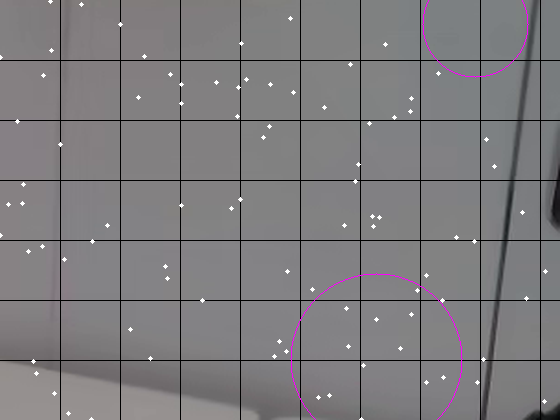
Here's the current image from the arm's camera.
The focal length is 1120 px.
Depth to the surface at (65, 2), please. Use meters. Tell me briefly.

Relative to the camera, the surface at (65, 2) sits at a depth of 0.946 m.

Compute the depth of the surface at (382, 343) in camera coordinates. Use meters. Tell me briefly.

From where the picture was taken, the surface at (382, 343) is about 0.872 m away.

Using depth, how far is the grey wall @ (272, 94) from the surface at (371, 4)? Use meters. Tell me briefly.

The surface at (371, 4) lies at a distance from the grey wall @ (272, 94) of about 0.104 m.

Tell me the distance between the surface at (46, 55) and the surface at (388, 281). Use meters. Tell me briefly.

The surface at (388, 281) lies at a distance from the surface at (46, 55) of about 0.339 m.

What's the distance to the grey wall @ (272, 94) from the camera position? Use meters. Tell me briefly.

In camera coordinates, the grey wall @ (272, 94) has a depth of 0.890 m.

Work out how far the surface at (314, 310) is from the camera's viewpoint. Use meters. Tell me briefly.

The surface at (314, 310) has a depth from the camera of 0.890 m.

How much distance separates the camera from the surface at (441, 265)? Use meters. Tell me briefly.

From the viewpoint of this photo, the surface at (441, 265) is 0.851 m away.

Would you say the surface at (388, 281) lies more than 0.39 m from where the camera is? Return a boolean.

true

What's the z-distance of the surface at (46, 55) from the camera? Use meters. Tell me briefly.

The distance between the lens and the surface at (46, 55) is 0.956 m.

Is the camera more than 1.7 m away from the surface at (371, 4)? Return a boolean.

false

